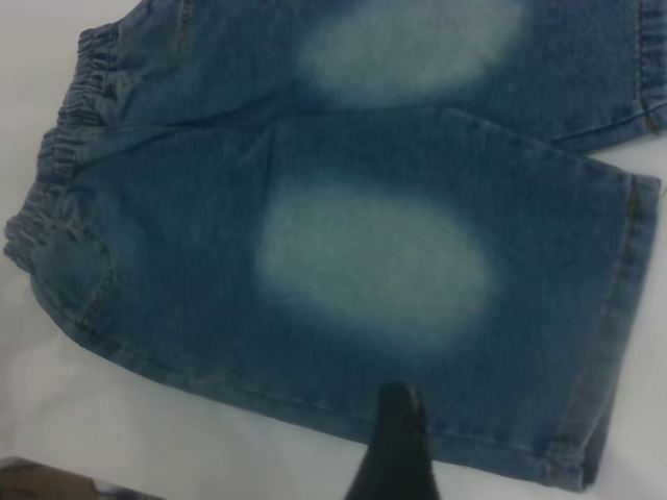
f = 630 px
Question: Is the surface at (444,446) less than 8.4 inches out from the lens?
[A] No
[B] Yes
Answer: A

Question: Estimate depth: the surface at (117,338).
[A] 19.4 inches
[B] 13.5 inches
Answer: A

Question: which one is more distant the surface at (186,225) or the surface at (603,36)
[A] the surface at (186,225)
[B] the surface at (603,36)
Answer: A

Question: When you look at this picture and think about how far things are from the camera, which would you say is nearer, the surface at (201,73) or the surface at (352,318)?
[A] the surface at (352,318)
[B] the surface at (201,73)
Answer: A

